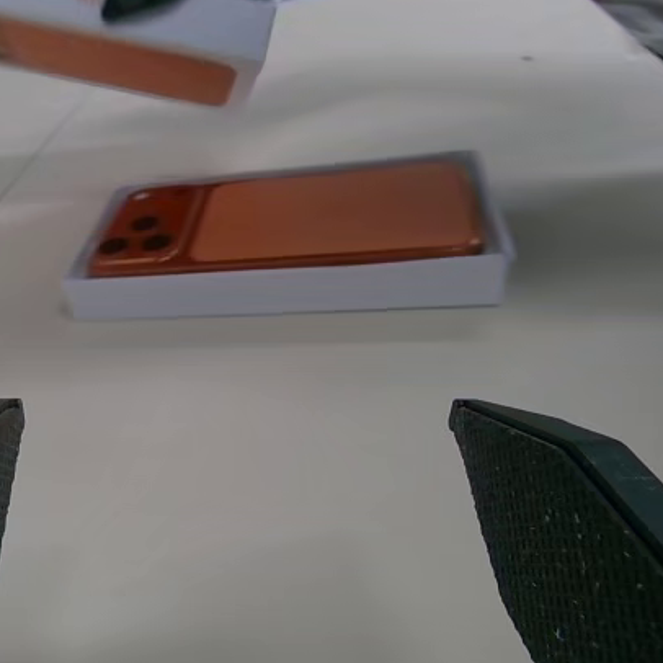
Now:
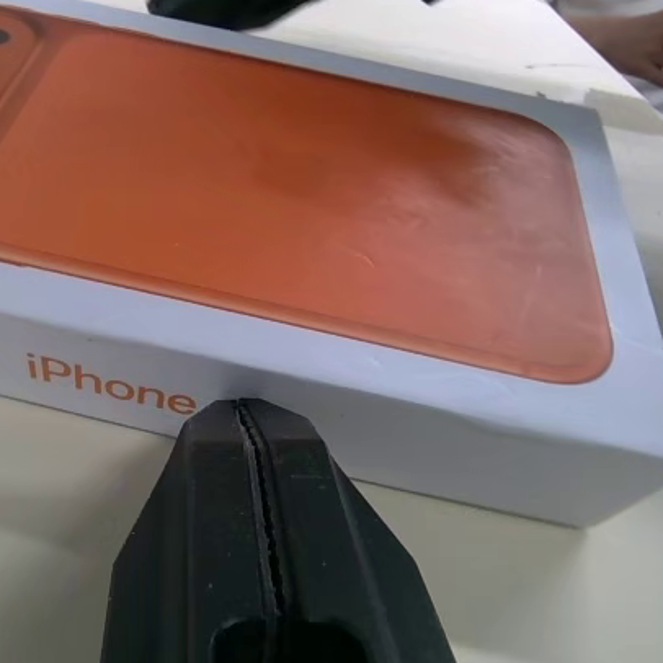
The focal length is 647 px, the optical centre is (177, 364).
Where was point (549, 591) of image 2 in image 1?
[509, 329]
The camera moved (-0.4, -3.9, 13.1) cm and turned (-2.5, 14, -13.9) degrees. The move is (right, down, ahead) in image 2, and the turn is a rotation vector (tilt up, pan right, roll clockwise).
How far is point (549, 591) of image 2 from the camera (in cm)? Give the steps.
Same point in image 1: (509, 329)
Lens distortion: small
Without the rotation = (509, 329) rotated by (2.5, -14, 13.9) degrees = (332, 361)
Disparity in y = 361 - 591 = -230 px
Pixels from centre = 361 - 364 = -3 px
Depth = (focal length * move down - pixels from centre * move ahead) / disparity = (647 * (-3.9) - (-3) * 13.1) / (-230) = (-2523.3 - (-39.3)) / (-230) = -2484 / (-230) = 10.8 cm
